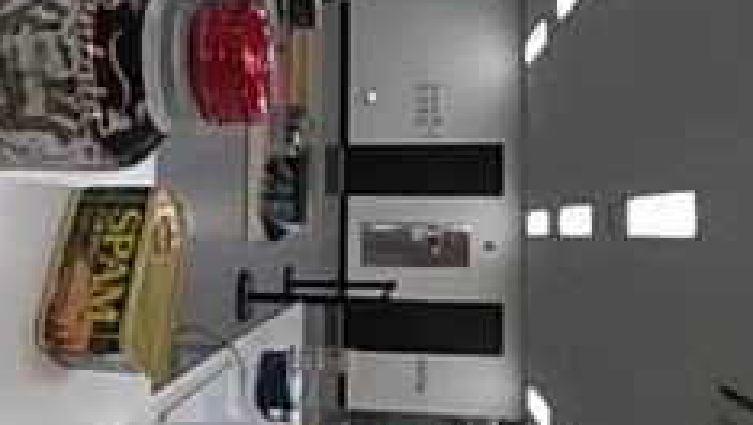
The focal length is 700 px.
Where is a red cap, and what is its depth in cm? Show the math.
Pixel: (233, 24)
Opposite edges: (233, 1), (233, 120)
Size in pixels = 120 − 1 = 119 px
Actual size ≈ 3.5 cm
Distance from the camera = focal length × actual size ÷ size in pixels = 700 × 3.5 ÷ 119 = 20.6 cm
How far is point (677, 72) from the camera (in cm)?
409.3
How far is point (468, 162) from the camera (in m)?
7.208
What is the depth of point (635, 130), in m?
4.697
